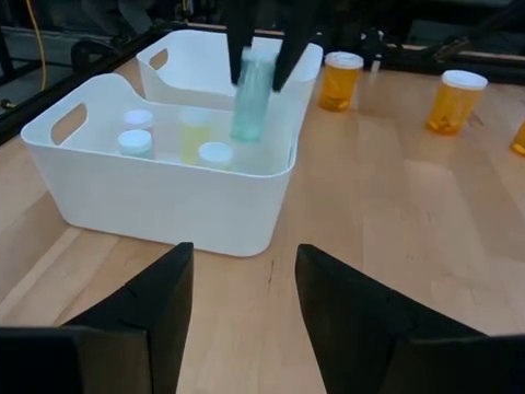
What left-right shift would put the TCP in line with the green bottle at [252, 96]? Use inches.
0.6 inches to the right
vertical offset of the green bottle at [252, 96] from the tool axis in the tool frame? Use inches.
1.5 inches up
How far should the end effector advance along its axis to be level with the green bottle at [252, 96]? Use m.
0.164 meters
